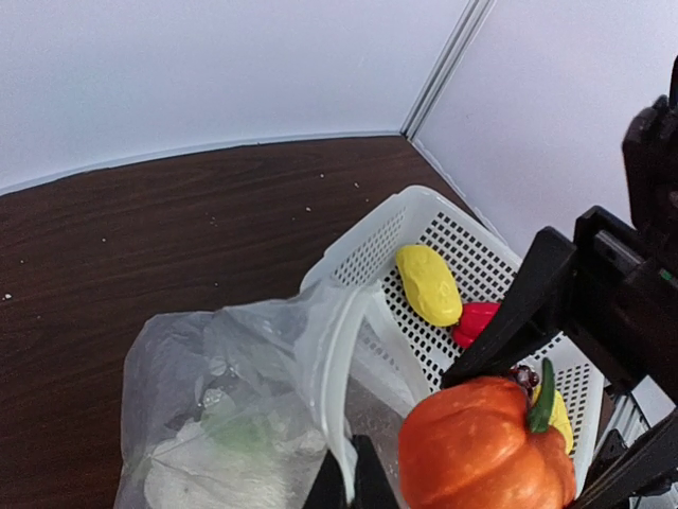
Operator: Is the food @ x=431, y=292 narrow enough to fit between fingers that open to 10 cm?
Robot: yes
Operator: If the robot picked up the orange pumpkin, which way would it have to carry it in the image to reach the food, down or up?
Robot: up
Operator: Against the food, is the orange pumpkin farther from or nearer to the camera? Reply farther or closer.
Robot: closer
